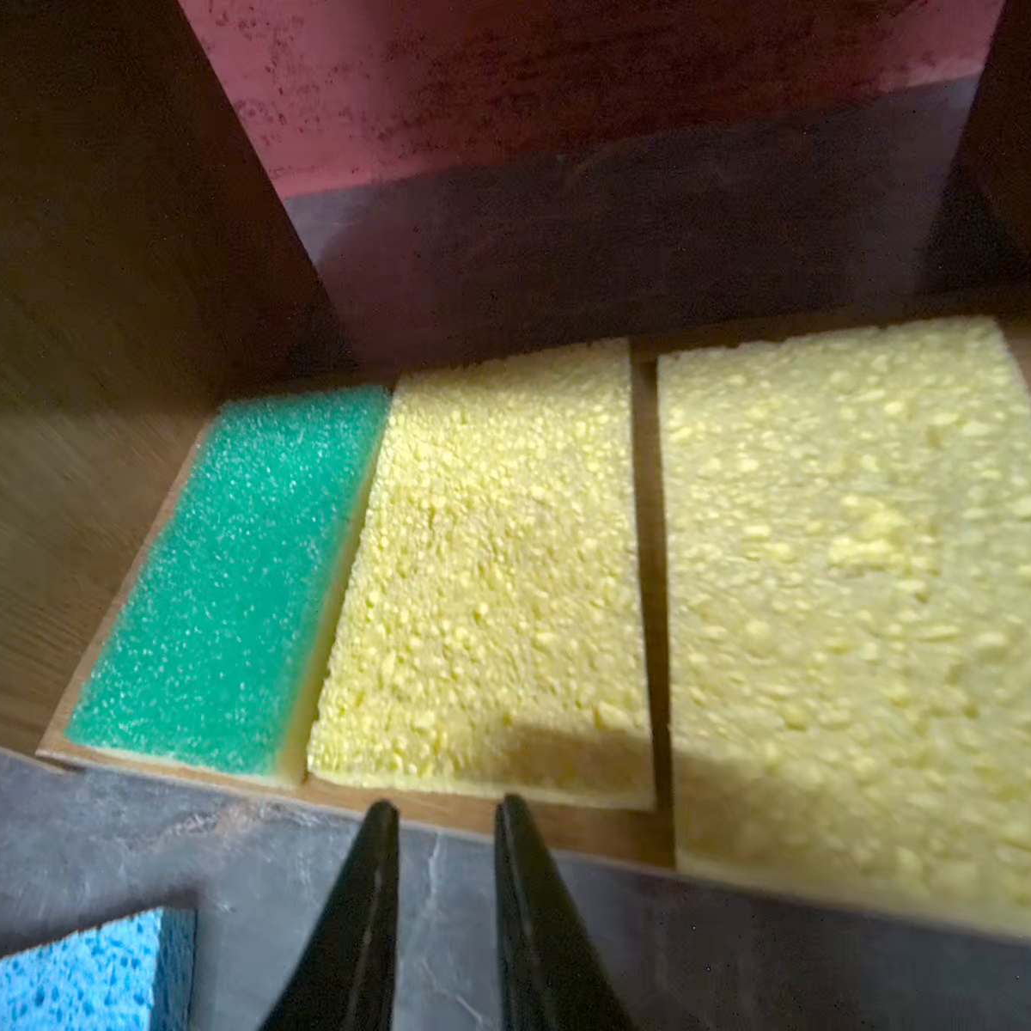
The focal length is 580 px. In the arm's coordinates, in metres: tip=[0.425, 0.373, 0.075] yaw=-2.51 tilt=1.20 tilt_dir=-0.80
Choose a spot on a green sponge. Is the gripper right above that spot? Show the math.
Green sponge: at (231, 582)
Spot straight below the gripper: (470, 862)
Error right in the picture ≈ -0.065 m
Error up in the picture ≈ 0.070 m
Picture right, in the arm's axes = (cos(yaw), sin(yaw)) = (cos(-2.51), sin(-2.51)) = (-0.807, -0.590)
Picture up, in the arm's axes = (-sin(yaw), cos(yaw)) = (0.590, -0.807)
Move = error right · picture right + error up · picture up = -0.065 · (-0.807, -0.590) + 0.070 · (0.590, -0.807) = (0.094, -0.018) m
Goal = tip + move = (0.425, 0.373) + (0.094, -0.018) = (0.519, 0.355) m
Length of the move = √(0.094² + (-0.018)²) = 0.096 m
Lined up (within 0.02 m)? 0.096 ≥ 0.02, so no
